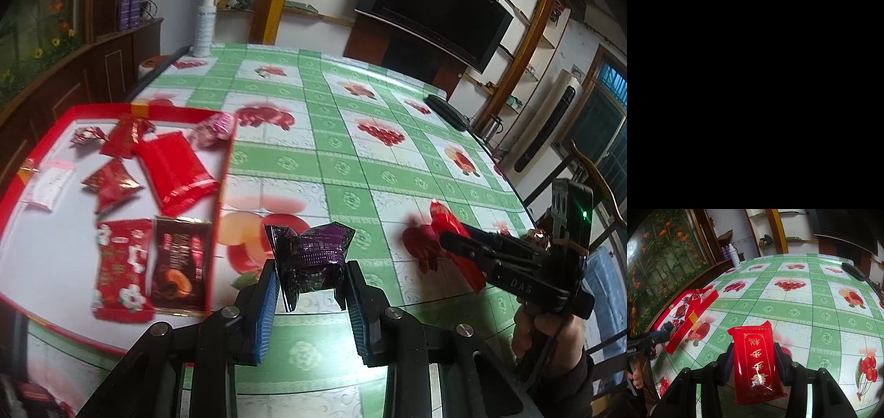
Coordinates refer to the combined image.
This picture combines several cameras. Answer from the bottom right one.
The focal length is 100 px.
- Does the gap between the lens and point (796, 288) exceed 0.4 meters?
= nope
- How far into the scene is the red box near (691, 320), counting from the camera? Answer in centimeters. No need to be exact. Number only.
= 25
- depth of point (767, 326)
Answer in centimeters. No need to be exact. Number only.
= 13
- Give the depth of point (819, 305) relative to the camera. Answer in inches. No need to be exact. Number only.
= 7
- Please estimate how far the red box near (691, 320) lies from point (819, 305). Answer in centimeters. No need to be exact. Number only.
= 34
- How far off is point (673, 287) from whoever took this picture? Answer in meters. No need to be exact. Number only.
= 0.80
